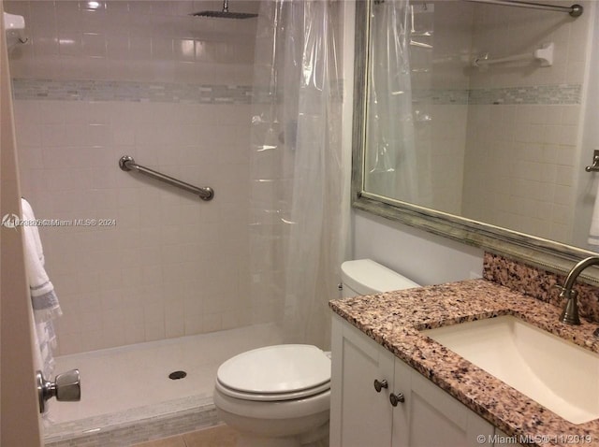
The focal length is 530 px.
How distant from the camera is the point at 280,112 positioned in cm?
212

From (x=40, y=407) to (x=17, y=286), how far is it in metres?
0.23

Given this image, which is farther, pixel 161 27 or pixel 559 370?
pixel 161 27

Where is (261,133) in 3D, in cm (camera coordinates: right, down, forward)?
(-15, -36, 214)

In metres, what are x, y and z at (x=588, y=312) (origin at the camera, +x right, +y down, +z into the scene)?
(0.69, 0.21, 1.26)

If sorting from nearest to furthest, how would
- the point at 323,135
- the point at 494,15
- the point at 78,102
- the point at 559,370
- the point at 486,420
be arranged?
the point at 486,420 < the point at 559,370 < the point at 494,15 < the point at 323,135 < the point at 78,102

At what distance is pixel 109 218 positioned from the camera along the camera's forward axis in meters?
2.71

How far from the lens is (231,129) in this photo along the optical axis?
112 inches

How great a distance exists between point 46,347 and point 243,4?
1.87m

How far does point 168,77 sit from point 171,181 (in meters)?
0.53

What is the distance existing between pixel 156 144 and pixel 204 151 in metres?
0.25

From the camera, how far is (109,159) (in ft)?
8.71

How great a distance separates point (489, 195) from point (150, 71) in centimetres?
176

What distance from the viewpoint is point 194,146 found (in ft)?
9.19

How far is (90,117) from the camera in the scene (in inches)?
102

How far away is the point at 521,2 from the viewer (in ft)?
5.74

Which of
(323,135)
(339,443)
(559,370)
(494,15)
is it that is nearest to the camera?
(559,370)

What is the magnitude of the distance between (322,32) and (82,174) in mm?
1370

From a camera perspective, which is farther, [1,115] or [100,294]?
[100,294]

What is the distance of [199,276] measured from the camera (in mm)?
2955

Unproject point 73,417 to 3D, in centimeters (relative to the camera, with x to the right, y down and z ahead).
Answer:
(-93, 80, 219)

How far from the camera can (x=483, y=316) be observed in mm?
1326

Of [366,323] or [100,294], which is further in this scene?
[100,294]
